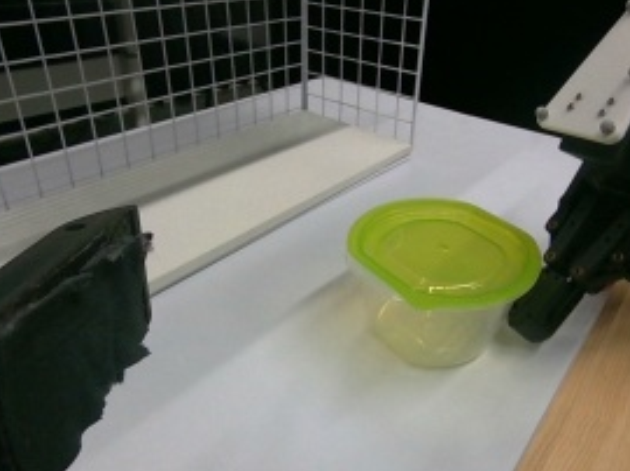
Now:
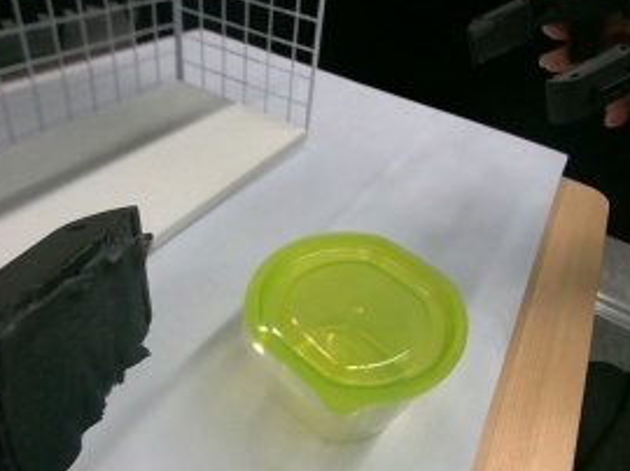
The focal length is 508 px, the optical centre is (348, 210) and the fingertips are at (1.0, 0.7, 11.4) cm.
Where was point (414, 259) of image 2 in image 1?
[495, 218]
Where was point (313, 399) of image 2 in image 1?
[401, 304]
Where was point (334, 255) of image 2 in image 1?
[424, 215]
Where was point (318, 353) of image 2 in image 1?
[409, 274]
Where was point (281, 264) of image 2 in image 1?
[378, 217]
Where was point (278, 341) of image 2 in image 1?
[374, 263]
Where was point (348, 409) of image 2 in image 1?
[432, 307]
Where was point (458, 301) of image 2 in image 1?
[533, 246]
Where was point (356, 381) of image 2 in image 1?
[441, 293]
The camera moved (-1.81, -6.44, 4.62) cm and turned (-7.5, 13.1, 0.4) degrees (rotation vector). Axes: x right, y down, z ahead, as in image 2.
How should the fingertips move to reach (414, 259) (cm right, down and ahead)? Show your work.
Match in image 1: (495, 218)
Lens distortion: small
Corrected for the turn = (495, 218) rotated by (7.5, -13.1, -0.4) degrees = (375, 151)
Disparity in y = 151 - 259 = -108 px
Pixels from centre = 151 - 210 = -59 px
Depth = (focal length * move down - pixels from centre * move ahead) / disparity = (508 * (-6.44) - (-59) * 4.62) / (-108) = (-3271.52 - (-272.58)) / (-108) = -2998.94 / (-108) = 27.8 cm
Right of the camera = (x - centre x) * depth / focal length = (414 - 348) * 27.8 / 508 = 3.6 cm
Down from the camera = (y - centre y) * depth / focal length = (259 - 210) * 27.8 / 508 = 2.7 cm
Offset = (right, down, depth) - fingertips = (3.6, 2.7, 27.8) - (1.0, 0.7, 11.4) = (2.6, 2.0, 16.4) cm
If I closed now, would that point be between the fingertips? no
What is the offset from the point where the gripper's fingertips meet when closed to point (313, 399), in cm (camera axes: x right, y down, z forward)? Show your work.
Match in image 1: (401, 304)
Lens distortion: small
Corrected for the turn = (401, 304) rotated by (7.5, -13.1, -0.4) degrees = (285, 236)
Disparity in y = 236 - 399 = -163 px
Pixels from centre = 236 - 210 = 26 px
Depth = (focal length * move down - pixels from centre * move ahead) / disparity = (508 * (-6.44) - 26 * 4.62) / (-163) = (-3271.52 - 120.12) / (-163) = -3391.64 / (-163) = 20.8 cm
Right of the camera = (x - centre x) * depth / focal length = (313 - 348) * 20.8 / 508 = -1.4 cm
Down from the camera = (y - centre y) * depth / focal length = (399 - 210) * 20.8 / 508 = 7.7 cm
Offset = (right, down, depth) - fingertips = (-1.4, 7.7, 20.8) - (1.0, 0.7, 11.4) = (-2.4, 7.0, 9.4) cm
If I closed now, would that point be between the fingertips? no
